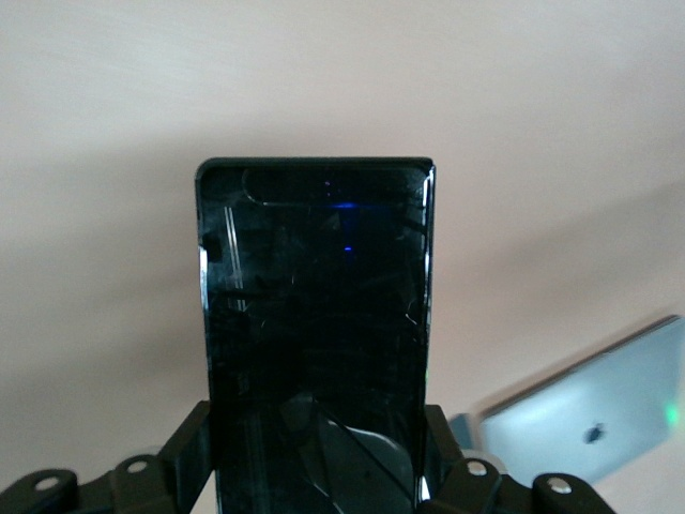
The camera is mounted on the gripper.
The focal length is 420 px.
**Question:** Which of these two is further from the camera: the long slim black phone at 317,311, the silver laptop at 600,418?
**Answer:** Comparing the long slim black phone at 317,311 with the silver laptop at 600,418, the object at greater depth is the silver laptop.

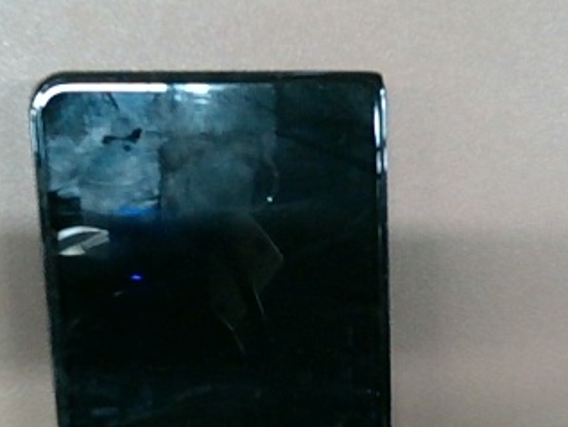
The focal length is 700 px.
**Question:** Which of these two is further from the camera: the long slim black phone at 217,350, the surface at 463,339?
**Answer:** Comparing the long slim black phone at 217,350 with the surface at 463,339, the object at greater depth is the surface at 463,339.

